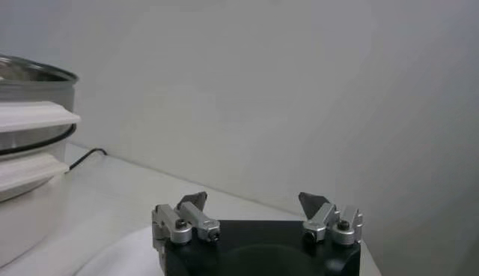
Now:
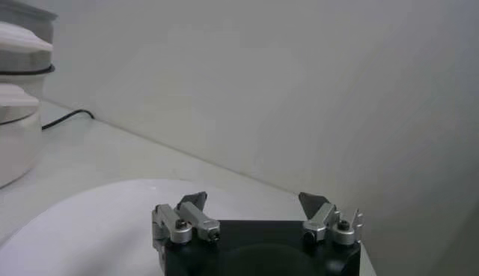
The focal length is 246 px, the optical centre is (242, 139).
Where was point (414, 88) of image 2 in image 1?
[416, 111]
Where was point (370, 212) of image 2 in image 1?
[383, 231]
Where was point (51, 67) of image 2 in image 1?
[73, 124]
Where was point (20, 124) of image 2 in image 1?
[49, 184]
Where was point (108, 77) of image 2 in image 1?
[119, 115]
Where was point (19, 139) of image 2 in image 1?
[48, 198]
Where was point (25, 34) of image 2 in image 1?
[55, 111]
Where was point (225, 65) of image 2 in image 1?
[231, 98]
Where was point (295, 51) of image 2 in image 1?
[298, 81]
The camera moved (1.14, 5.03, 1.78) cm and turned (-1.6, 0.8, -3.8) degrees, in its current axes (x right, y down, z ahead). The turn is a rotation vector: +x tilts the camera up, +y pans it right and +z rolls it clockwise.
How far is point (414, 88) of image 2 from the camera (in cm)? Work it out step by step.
Match in image 1: (416, 111)
Lens distortion: small
With the camera's turn undone = (416, 111) rotated by (1.6, -0.8, 3.8) degrees = (413, 116)
Disparity in y = 116 - 88 = 28 px
Pixels from centre = 116 - 139 = -23 px
Depth = (focal length · move down - pixels from centre · move ahead) / disparity = (246 · 5.03 - (-23) · 1.78) / 28 = (1237.38 - (-40.94)) / 28 = 1278.32 / 28 = 45.7 cm
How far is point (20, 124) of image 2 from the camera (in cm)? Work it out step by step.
Match in image 1: (49, 184)
Lens distortion: small
With the camera's turn undone = (49, 184) rotated by (1.6, -0.8, 3.8) degrees = (42, 164)
Disparity in y = 164 - 124 = 40 px
Pixels from centre = 164 - 139 = 25 px
Depth = (focal length · move down - pixels from centre · move ahead) / disparity = (246 · 5.03 - 25 · 1.78) / 40 = (1237.38 - 44.5) / 40 = 1192.88 / 40 = 29.8 cm
